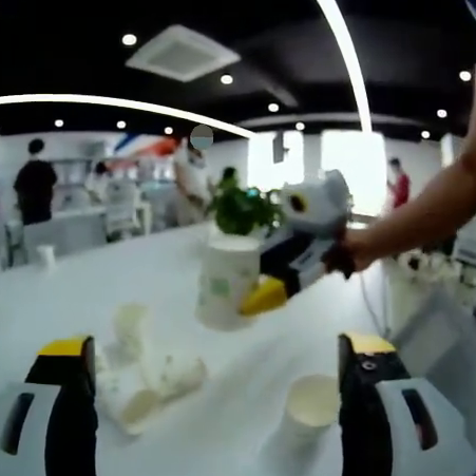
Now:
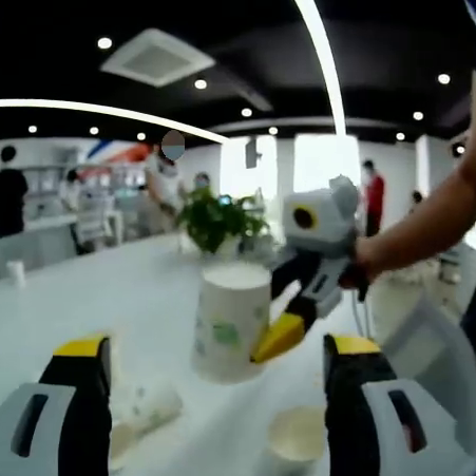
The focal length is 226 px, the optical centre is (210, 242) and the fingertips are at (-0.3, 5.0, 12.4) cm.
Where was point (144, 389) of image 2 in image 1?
[172, 358]
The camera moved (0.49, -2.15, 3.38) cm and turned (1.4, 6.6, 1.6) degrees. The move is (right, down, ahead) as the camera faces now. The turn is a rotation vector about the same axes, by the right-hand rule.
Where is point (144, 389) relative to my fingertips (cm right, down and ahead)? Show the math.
In image 1: (172, 358)
Lens distortion: too large to triangulate
Estimated depth: about 23.8 cm
Right of the camera: about -8.7 cm
Down from the camera: about 19.2 cm
Offset = (right, down, depth) - fingertips = (-8.7, 19.2, 23.8) - (-0.3, 5.0, 12.4) = (-8.4, 14.2, 11.4) cm
If I closed now, would that point be between the fingertips? no
